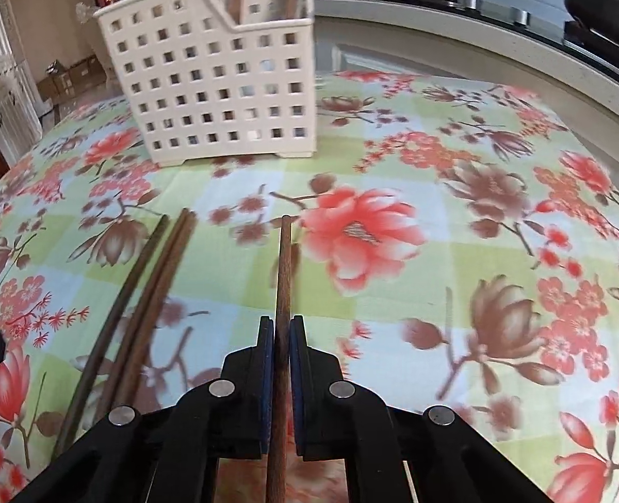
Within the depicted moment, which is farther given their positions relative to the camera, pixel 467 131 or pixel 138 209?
pixel 467 131

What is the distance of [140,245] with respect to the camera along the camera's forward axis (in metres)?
0.19

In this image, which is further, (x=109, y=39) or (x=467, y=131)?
(x=467, y=131)

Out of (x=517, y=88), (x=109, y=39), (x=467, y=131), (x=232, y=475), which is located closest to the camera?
(x=232, y=475)

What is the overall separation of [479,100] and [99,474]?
1.476ft

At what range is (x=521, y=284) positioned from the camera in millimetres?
155

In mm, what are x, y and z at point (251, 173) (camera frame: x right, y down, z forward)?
(-43, -59, 230)

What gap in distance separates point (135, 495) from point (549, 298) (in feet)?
0.68

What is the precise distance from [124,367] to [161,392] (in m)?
0.03

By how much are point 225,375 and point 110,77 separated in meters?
2.72

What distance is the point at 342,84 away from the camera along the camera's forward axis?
0.35 metres

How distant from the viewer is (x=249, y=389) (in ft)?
0.26

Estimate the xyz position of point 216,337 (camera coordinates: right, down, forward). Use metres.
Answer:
(-0.044, 0.041, 0.144)

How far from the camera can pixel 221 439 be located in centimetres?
6.4

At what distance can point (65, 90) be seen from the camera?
345.7cm

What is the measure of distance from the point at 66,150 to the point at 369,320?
0.41 metres

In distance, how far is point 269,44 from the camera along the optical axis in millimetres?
170

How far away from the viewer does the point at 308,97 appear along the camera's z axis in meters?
0.20

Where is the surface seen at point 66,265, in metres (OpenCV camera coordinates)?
(-0.170, 0.011, 0.178)

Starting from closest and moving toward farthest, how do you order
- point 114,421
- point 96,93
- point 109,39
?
point 114,421 → point 109,39 → point 96,93

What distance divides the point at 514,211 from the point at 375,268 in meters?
0.12

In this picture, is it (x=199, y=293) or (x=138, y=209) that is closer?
(x=199, y=293)

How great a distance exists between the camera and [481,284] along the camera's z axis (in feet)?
0.52
